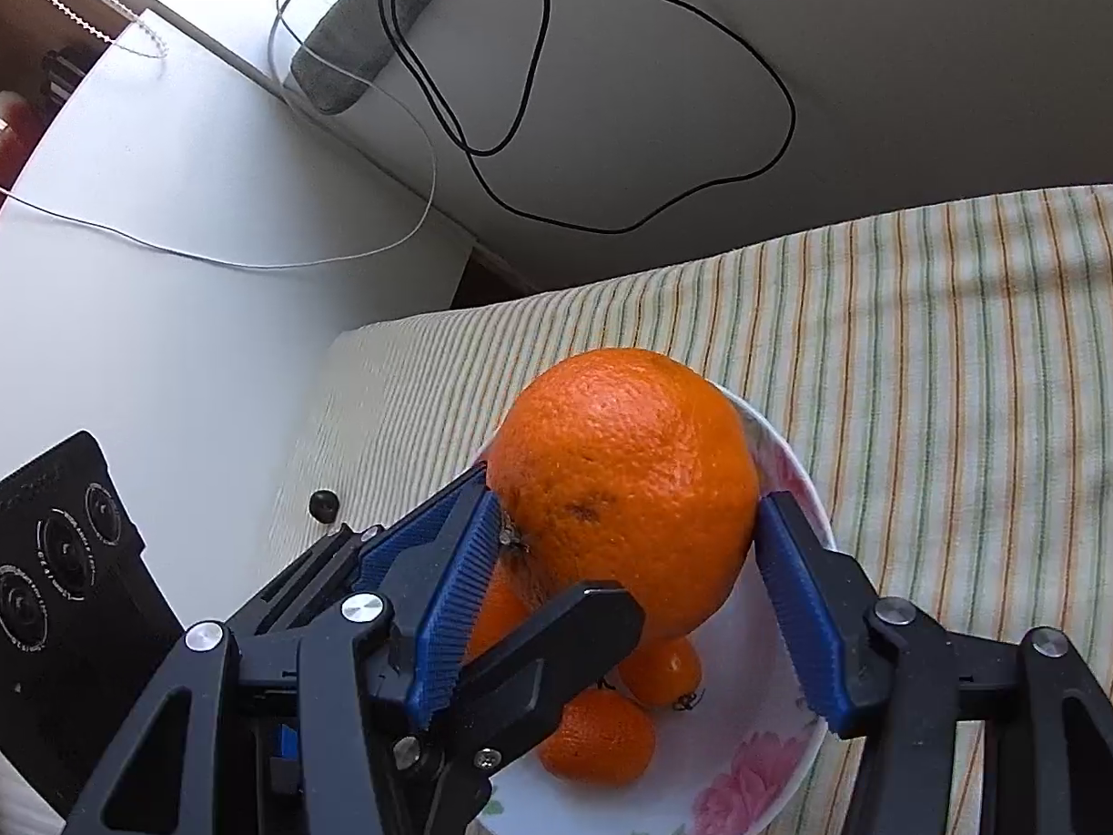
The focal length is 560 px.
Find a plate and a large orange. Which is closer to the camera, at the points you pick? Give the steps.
Plate: at (731, 758), depth ≈ 12.4 cm
Large orange: at (619, 466), depth ≈ 10.1 cm
Comparison: 10.1 < 12.4
Answer: large orange
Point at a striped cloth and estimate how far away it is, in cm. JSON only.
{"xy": [1074, 409], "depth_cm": 12.1}
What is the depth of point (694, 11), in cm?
32.0
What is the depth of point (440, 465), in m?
0.29
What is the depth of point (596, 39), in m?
0.36
